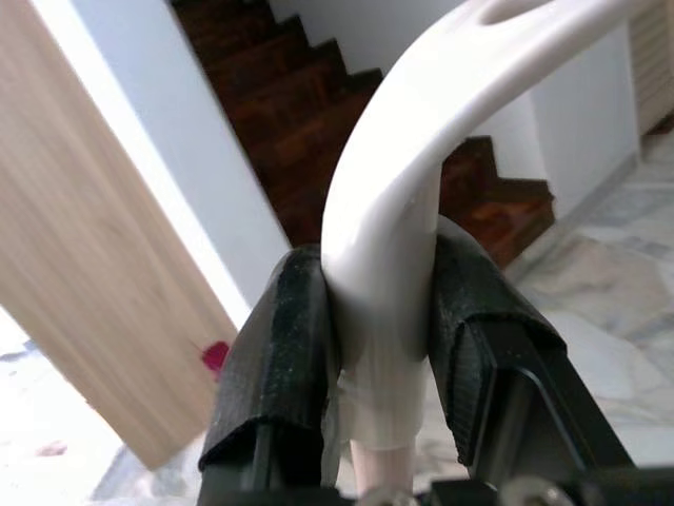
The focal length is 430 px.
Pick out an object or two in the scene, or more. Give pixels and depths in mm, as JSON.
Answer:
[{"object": "dustpan handle", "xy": [400, 201], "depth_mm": 62}]

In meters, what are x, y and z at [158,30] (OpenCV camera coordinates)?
(-0.311, -0.380, 0.740)

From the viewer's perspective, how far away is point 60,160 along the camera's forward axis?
1.012m

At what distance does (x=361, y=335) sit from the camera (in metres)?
0.079

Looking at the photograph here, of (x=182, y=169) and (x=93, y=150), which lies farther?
(x=93, y=150)

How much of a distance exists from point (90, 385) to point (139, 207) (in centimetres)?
49.4

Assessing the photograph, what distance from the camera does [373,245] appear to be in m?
0.066

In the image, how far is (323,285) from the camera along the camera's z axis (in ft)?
0.249

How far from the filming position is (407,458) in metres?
0.112

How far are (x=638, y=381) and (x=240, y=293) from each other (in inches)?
33.50

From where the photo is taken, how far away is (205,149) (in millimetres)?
808

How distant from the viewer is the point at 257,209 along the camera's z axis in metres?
0.862

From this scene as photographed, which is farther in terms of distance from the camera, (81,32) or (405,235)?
(81,32)

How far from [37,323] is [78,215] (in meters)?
0.283

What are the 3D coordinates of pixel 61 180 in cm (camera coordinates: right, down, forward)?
(-66.1, -16.2, 102.0)

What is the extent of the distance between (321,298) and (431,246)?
20 millimetres

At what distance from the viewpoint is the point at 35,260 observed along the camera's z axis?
1.023m
